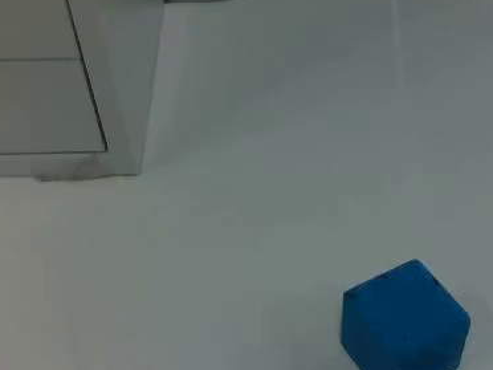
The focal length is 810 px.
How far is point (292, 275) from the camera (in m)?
0.501
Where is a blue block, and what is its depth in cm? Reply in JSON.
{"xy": [404, 330], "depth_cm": 41.4}
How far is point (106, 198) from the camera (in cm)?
54.9
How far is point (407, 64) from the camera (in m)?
0.636
